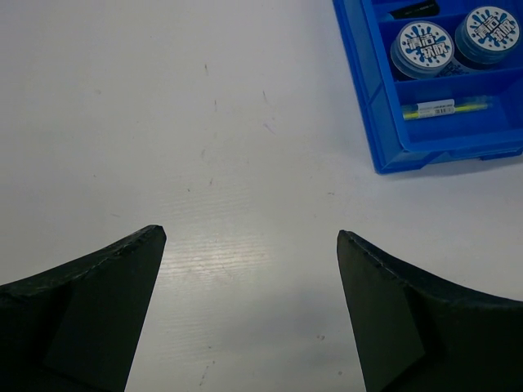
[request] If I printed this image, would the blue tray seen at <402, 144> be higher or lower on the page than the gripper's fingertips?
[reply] higher
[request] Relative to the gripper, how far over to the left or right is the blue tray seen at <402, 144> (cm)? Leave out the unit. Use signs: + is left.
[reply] -14.1
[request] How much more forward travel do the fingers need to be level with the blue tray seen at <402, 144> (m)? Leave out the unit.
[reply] 0.155
